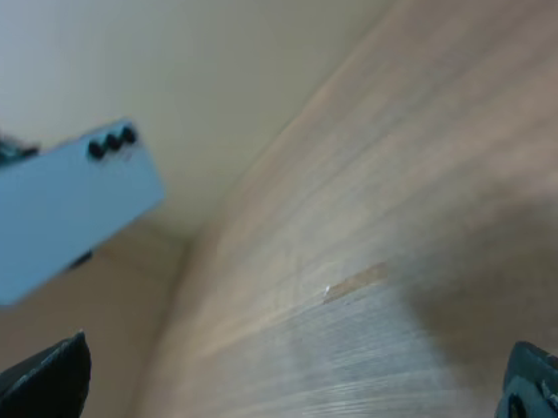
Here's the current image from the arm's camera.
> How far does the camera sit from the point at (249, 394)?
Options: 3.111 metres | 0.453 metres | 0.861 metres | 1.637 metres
0.453 metres
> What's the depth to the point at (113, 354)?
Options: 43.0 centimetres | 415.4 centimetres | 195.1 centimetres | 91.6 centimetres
91.6 centimetres
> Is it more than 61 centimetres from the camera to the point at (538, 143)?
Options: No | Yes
No
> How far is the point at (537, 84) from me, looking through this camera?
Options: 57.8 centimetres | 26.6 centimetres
26.6 centimetres
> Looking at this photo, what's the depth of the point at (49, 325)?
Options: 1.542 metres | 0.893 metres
0.893 metres
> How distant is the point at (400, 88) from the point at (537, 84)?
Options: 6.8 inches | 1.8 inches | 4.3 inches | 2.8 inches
6.8 inches
